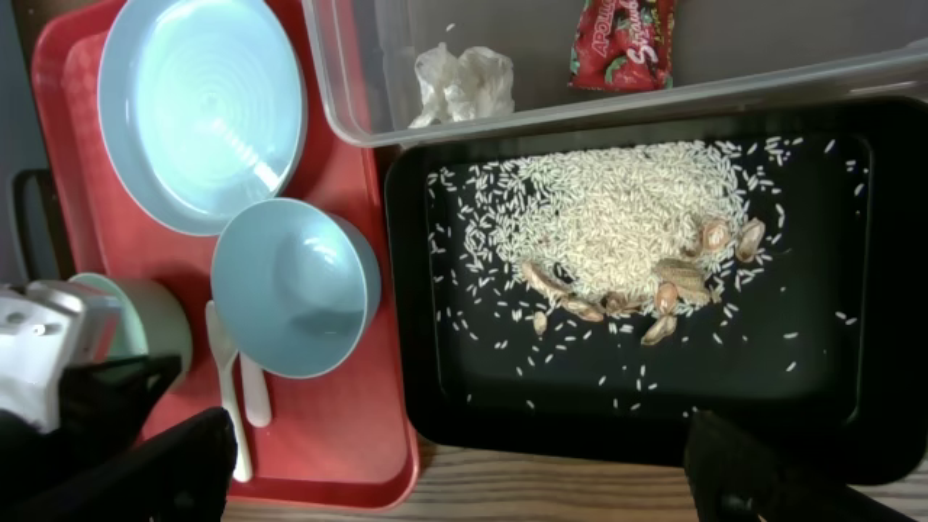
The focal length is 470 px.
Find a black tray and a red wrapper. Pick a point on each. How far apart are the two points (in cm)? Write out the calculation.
Black tray: at (827, 411), depth ≈ 26.4 cm
Red wrapper: at (624, 42), depth ≈ 25.6 cm
Offset across the image ≈ 23.7 cm
Depth offset = 26.4 - 25.6 = 0.8 cm
Straight-line distance = √(offset across the image² + depth offset²) = √(23.7² + 0.8²) = 23.7 cm
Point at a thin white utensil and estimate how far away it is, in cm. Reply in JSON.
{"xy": [226, 393], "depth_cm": 38.8}
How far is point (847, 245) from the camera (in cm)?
24.8
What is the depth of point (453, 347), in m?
0.33
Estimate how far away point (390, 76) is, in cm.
30.3
